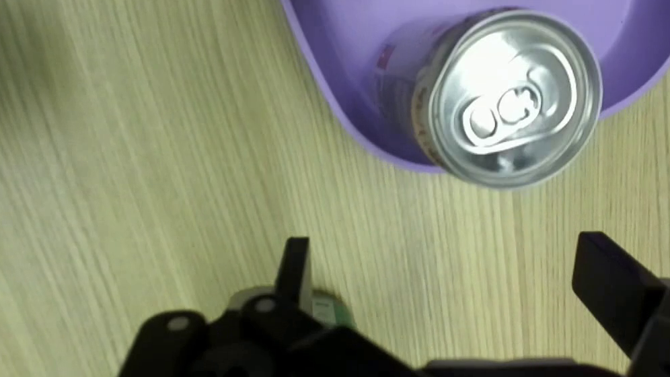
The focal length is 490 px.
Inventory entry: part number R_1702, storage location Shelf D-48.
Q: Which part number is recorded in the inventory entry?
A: Part number R_1702
Q: What's the camera's distance to point (413, 219)?
A: 27.2 cm
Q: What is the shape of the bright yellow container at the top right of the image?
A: The container is purple, not yellow; its visible corner is rounded.
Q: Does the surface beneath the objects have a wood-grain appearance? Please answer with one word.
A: Yes
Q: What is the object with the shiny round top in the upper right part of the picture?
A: It is a metal drink can with a pull tab.
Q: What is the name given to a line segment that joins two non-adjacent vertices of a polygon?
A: Such a line segment is called a diagonal.
